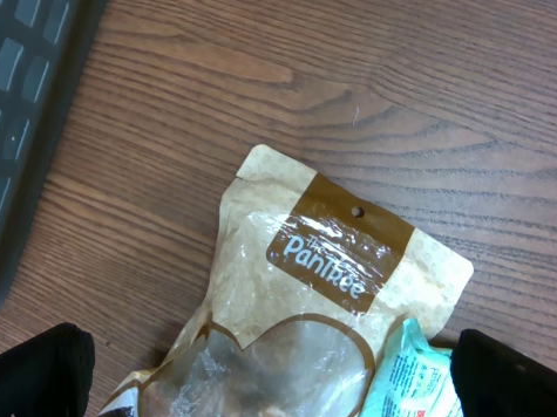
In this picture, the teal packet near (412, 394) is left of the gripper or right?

Relative to the gripper, the teal packet near (412, 394) is on the right.

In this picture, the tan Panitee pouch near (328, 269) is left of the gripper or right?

Relative to the gripper, the tan Panitee pouch near (328, 269) is on the right.

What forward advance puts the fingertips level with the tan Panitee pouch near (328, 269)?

The approach-axis offset between the TCP and the tan Panitee pouch near (328, 269) is 11 cm.

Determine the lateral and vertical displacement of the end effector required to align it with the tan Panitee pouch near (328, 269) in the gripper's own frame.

The sideways and vertical offset from the gripper's axis to the tan Panitee pouch near (328, 269) is 4 cm right and 6 cm down.

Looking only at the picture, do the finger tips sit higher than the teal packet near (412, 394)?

Yes.

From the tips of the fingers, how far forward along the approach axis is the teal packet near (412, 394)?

For the fingertips to be even with the teal packet near (412, 394), the arm must advance 7 cm.

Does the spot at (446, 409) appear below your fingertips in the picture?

Yes.

